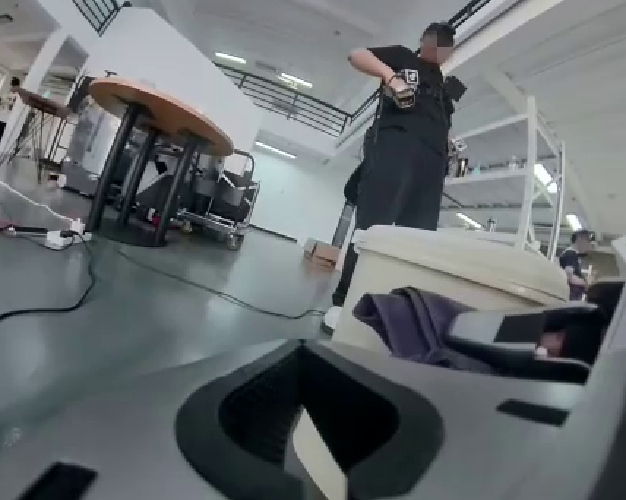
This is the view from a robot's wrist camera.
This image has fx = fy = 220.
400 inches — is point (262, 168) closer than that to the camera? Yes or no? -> yes
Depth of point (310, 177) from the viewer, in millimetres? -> 6007 millimetres
